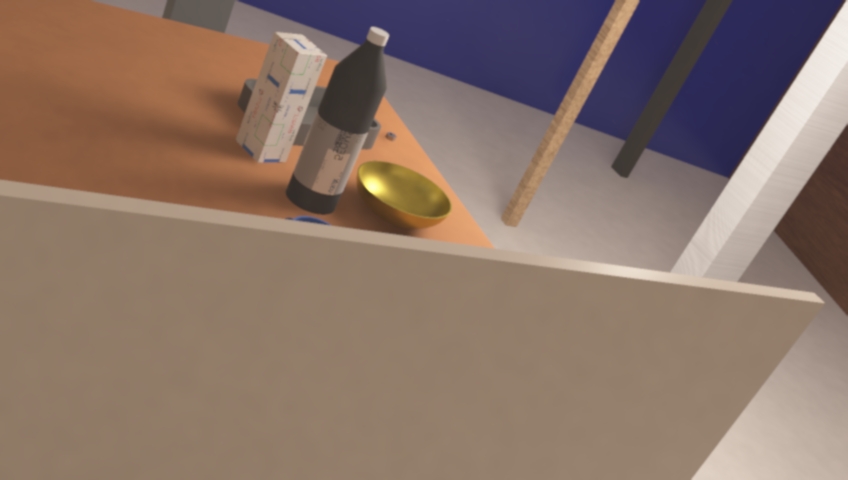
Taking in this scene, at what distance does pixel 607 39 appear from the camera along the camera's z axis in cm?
310.9

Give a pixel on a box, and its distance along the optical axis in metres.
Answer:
[280, 97], 1.529 metres

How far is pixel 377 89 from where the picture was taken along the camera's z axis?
4.671 ft

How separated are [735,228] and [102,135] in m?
2.09

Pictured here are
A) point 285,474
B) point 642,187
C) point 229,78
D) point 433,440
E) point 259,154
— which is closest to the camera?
point 285,474

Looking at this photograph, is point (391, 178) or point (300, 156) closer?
point (300, 156)

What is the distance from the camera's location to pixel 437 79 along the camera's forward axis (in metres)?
4.58

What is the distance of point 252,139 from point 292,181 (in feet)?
0.43

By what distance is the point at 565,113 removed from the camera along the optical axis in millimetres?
3233

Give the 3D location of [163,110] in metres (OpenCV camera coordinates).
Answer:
(-0.451, -0.224, 1.603)

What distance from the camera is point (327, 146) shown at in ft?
4.78

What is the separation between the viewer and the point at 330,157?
1466mm

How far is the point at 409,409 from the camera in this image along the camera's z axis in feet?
3.09

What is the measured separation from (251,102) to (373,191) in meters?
0.26

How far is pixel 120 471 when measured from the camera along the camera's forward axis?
2.741 ft

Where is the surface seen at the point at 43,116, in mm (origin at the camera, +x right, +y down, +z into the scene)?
(-585, -190, 1423)

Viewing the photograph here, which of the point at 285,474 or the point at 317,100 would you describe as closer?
the point at 285,474

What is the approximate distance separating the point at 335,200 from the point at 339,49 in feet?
9.69
